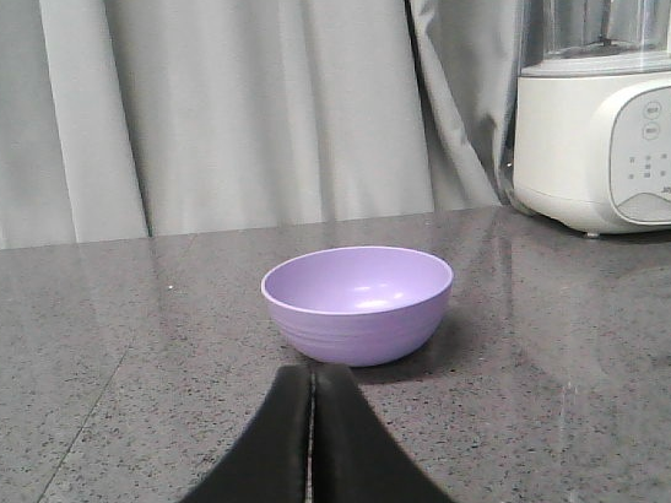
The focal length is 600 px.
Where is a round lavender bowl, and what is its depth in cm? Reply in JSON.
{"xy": [358, 302], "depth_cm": 48.3}
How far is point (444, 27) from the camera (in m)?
0.76
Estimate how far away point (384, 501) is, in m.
0.07
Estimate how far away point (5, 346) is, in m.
0.50
